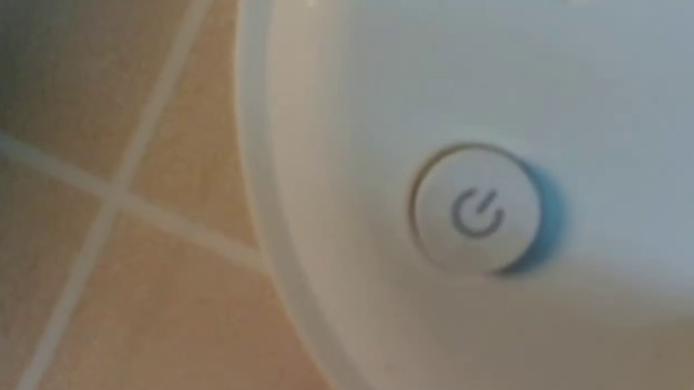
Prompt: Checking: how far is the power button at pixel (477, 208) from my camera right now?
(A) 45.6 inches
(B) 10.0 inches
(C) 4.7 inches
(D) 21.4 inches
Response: (C) 4.7 inches

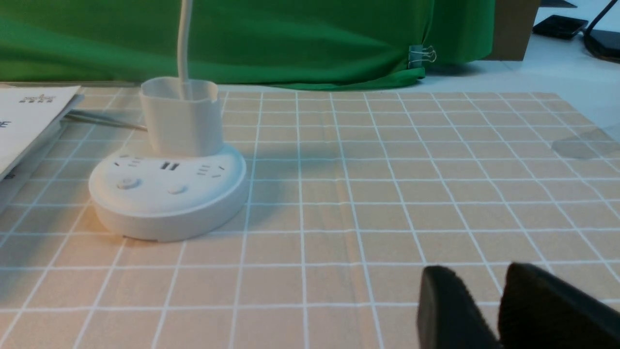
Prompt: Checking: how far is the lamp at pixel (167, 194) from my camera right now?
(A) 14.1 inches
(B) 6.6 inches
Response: (A) 14.1 inches

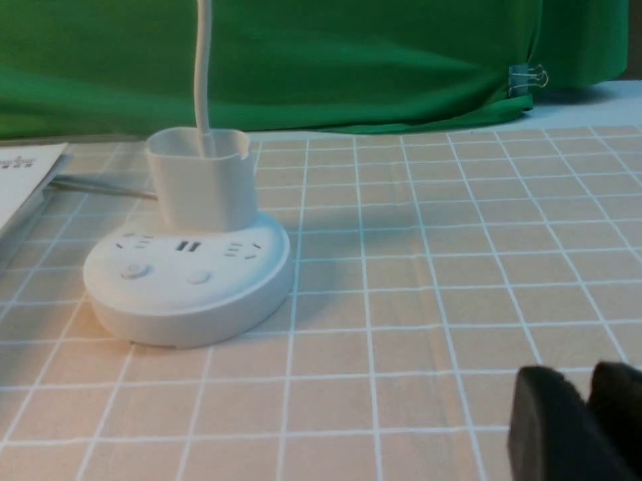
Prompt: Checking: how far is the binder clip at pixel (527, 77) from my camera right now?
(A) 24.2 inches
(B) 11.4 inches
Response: (A) 24.2 inches

